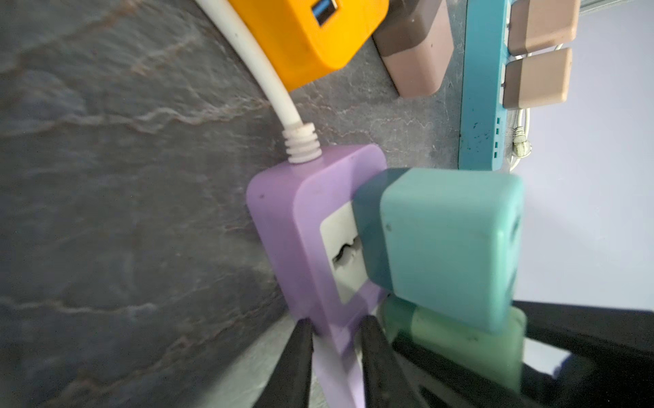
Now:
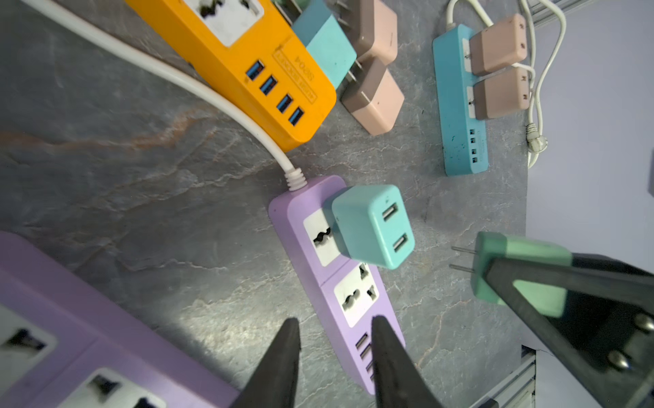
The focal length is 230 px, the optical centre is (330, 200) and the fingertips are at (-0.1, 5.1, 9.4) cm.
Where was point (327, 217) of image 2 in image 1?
[358, 218]
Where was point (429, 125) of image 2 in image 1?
[452, 105]
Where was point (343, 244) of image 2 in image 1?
[384, 268]
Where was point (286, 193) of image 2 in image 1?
[283, 166]
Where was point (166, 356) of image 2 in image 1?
out of view
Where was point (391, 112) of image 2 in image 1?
[442, 66]
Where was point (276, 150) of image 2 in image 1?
[273, 81]
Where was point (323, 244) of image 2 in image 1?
[344, 264]
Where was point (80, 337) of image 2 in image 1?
out of view
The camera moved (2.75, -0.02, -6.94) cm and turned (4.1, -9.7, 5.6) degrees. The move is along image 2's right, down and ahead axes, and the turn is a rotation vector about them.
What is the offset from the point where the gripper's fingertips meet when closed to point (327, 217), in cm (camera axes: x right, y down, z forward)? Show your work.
Same point in image 1: (358, 218)
Lens distortion: small
Without the rotation = (358, 218) rotated by (-4.1, 9.7, -5.6) degrees = (402, 231)
Parallax in x = 402 - 327 = 75 px
Pixels from centre = 402 - 330 = 72 px
Depth = (focal length * move right - pixels from centre * move ahead) / parallax = (230 * 2.75 - 72 * (-6.94)) / 75 = (632.5 - (-499.68)) / 75 = 1132.18 / 75 = 15.1 cm
Right of the camera = (x - centre x) * depth / focal length = (327 - 330) * 15.1 / 230 = -0.2 cm
Down from the camera = (y - centre y) * depth / focal length = (217 - 200) * 15.1 / 230 = 1.1 cm
Offset = (right, down, depth) - fingertips = (-0.2, 1.1, 15.1) - (-0.1, 5.1, 9.4) = (-0.1, -4.0, 5.7) cm
If I closed now, would that point be between the fingertips? no
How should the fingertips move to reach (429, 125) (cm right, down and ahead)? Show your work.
Same point in image 1: (452, 105)
Lens distortion: small
Without the rotation = (452, 105) rotated by (-4.1, 9.7, -5.6) degrees = (492, 100)
Parallax in x = 492 - 429 = 63 px
Pixels from centre = 492 - 330 = 162 px
Depth = (focal length * move right - pixels from centre * move ahead) / parallax = (230 * 2.75 - 162 * (-6.94)) / 63 = (632.5 - (-1124.28)) / 63 = 1756.78 / 63 = 27.9 cm
Right of the camera ~ 11.9 cm
Down from the camera ~ -8.4 cm
Offset = (right, down, depth) - fingertips = (11.9, -8.4, 27.9) - (-0.1, 5.1, 9.4) = (12.0, -13.5, 18.5) cm
If I closed now, would that point be between the fingertips? no
